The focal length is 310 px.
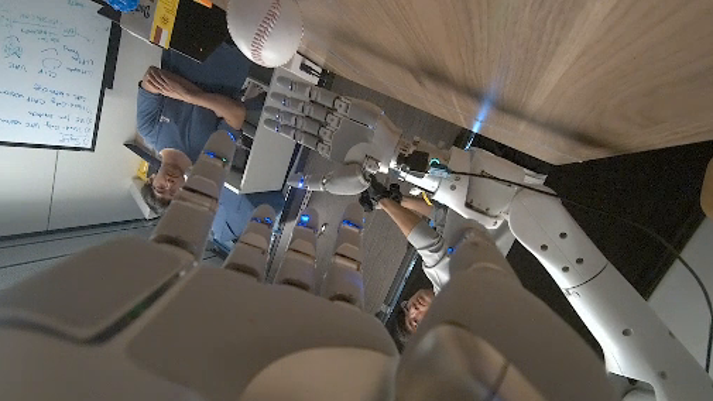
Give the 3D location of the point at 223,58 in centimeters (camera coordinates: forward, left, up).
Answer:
(157.5, 65.8, 64.7)

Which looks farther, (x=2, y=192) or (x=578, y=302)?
(x=2, y=192)

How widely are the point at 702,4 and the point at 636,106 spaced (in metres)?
0.125

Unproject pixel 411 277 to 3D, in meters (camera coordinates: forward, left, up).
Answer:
(2.017, -0.358, -0.465)

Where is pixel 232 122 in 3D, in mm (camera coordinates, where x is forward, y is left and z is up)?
(1654, 653, 377)

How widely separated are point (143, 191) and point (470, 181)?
238.3cm

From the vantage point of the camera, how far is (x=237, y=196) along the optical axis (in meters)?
1.864

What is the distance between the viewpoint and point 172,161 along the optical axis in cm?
162.4

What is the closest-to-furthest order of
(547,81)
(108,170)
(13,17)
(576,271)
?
(547,81), (576,271), (13,17), (108,170)

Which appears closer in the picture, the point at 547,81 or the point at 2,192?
the point at 547,81

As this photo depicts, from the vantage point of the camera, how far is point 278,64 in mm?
325

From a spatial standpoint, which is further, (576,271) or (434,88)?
(434,88)

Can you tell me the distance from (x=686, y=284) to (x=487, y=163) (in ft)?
4.657

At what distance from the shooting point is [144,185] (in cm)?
218.0

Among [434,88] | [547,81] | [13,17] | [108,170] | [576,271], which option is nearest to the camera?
[547,81]

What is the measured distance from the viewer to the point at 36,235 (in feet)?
6.295

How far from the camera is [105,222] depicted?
222.9cm

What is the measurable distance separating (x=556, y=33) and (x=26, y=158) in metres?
2.537

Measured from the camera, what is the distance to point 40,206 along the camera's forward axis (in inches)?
74.62

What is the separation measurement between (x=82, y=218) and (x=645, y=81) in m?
2.784

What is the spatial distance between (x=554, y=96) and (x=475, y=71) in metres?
0.072

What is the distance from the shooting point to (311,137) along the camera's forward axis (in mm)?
440

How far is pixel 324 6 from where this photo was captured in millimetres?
323
